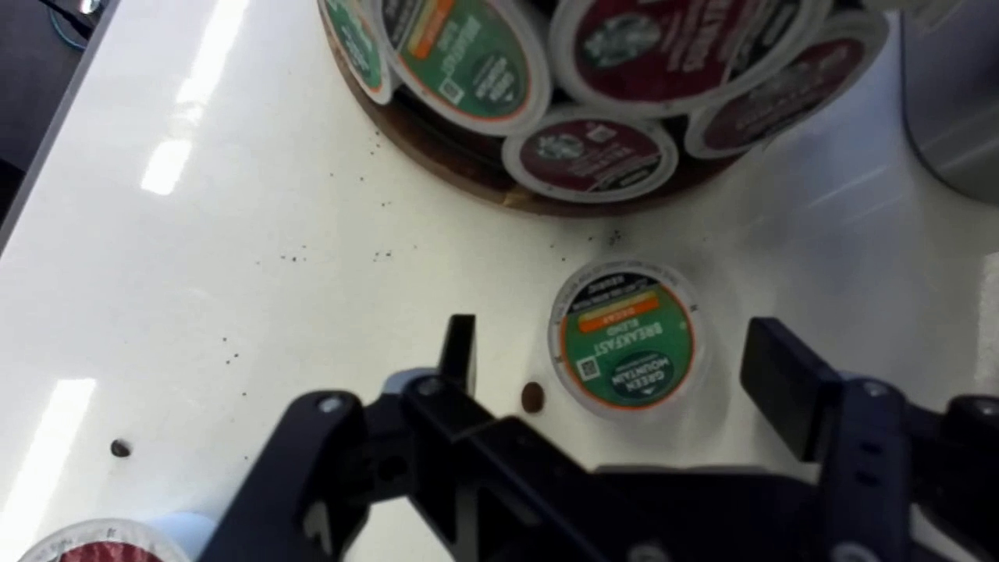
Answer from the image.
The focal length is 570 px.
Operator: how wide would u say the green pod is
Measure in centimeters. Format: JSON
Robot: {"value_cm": 4.4}
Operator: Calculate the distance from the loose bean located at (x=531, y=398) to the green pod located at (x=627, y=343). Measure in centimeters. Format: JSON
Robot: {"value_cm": 4.9}
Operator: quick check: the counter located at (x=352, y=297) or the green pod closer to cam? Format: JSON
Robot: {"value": "green pod"}
